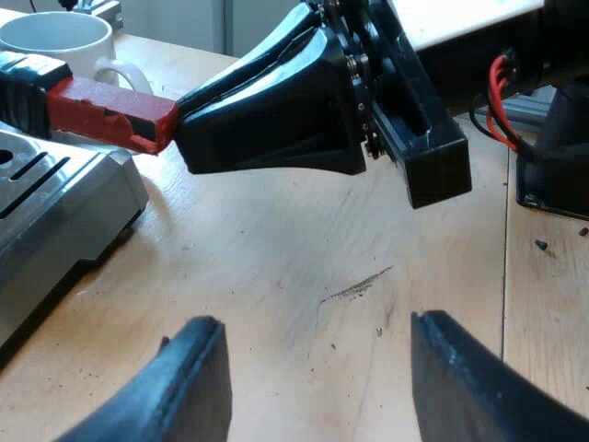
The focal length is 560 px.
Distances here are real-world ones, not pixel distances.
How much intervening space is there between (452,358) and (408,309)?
0.267 meters

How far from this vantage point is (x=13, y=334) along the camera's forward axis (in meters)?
0.312

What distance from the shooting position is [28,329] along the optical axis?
0.317 m

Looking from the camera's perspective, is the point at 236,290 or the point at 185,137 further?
the point at 236,290

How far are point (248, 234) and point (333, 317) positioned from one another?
0.311 feet

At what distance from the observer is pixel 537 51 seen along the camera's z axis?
0.208m

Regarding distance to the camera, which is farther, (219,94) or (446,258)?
(446,258)

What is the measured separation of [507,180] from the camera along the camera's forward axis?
1.614 feet

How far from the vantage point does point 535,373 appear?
0.326m

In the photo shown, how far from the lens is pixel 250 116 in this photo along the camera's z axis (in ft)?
0.680

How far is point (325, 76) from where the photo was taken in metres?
0.193

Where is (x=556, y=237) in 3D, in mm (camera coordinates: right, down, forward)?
(195, 2, 431)

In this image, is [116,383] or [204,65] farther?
[204,65]

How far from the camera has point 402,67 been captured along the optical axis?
180mm

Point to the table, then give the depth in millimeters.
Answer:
[304, 249], 393 millimeters

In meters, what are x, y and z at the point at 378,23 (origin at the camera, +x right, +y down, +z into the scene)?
(0.026, -0.072, 0.192)

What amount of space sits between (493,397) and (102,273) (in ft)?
1.032
